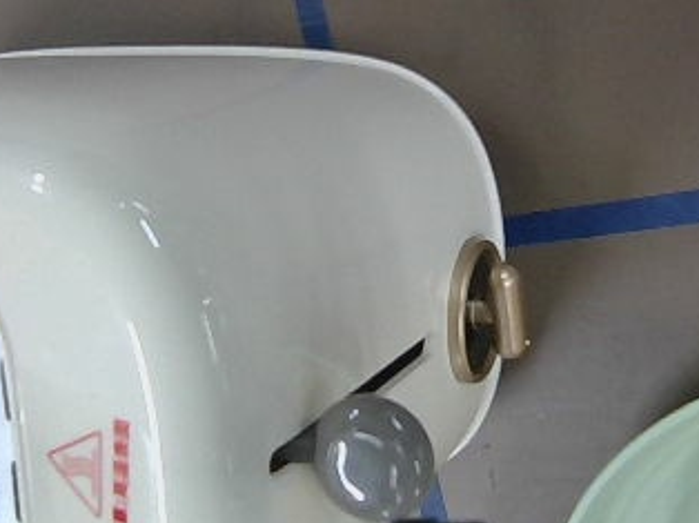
To grasp the small round knob at [375, 466], what opening width is needed? In m, please. Answer: 0.022
For the log: distance between the small round knob at [375, 466] and the toaster at [63, 506]? In m, please. Answer: 0.060
i need the depth for the small round knob at [375, 466]
In m, please. Answer: 0.188
